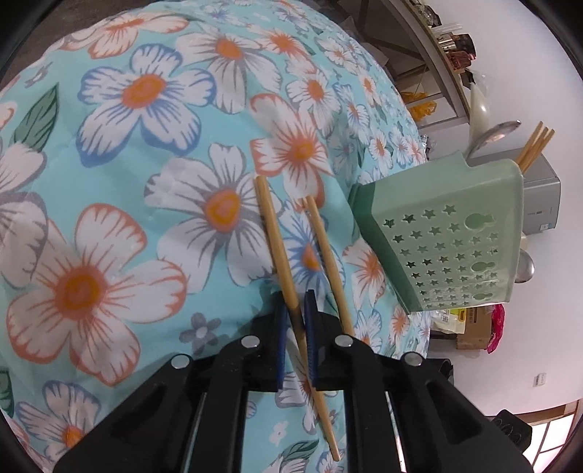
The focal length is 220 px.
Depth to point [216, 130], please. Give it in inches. 3.4 inches
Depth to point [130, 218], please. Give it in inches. 2.5 inches
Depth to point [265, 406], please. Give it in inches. 3.7 inches
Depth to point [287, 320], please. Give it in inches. 4.2 inches
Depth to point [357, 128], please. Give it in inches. 7.3 inches
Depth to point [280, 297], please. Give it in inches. 4.3 inches
